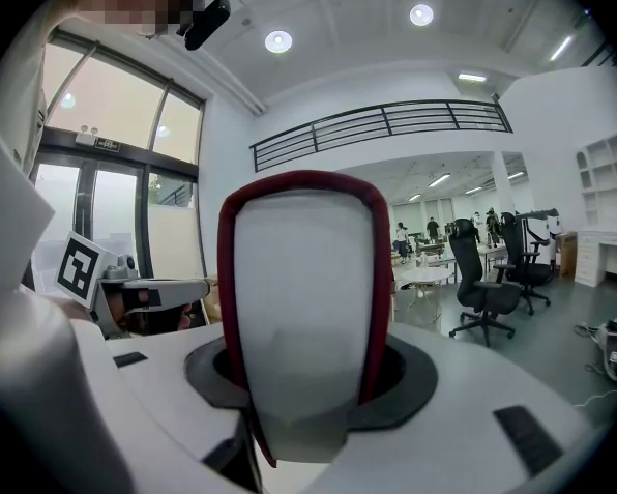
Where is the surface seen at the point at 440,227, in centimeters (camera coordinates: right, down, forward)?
(658.9, -91.7, 638.7)

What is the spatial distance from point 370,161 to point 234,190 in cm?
281.1

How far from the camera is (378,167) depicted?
2829 mm

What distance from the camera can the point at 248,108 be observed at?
3239 millimetres

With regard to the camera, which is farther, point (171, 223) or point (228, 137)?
point (228, 137)

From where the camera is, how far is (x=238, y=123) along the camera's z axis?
307.4 centimetres

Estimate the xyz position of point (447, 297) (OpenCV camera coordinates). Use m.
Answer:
(2.223, 0.841, 1.960)

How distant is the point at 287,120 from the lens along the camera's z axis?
3.19m

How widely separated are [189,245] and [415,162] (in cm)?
464.1

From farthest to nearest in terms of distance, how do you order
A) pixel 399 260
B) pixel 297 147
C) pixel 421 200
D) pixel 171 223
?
pixel 421 200 → pixel 399 260 → pixel 297 147 → pixel 171 223

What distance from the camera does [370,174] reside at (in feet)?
10.96

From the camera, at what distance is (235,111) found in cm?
292.0

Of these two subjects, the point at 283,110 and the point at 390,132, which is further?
the point at 283,110

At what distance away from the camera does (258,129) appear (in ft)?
11.46

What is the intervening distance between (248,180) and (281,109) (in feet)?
7.03

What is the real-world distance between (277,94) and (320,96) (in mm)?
1182

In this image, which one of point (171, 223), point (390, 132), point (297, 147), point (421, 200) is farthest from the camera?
point (421, 200)

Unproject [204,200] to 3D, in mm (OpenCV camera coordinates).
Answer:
(-1885, -826, 2453)

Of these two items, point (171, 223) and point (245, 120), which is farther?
point (245, 120)

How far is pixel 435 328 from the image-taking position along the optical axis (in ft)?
4.54

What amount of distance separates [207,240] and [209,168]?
1373 mm

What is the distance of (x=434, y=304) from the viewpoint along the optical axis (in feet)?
6.19

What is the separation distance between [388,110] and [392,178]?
1846 millimetres
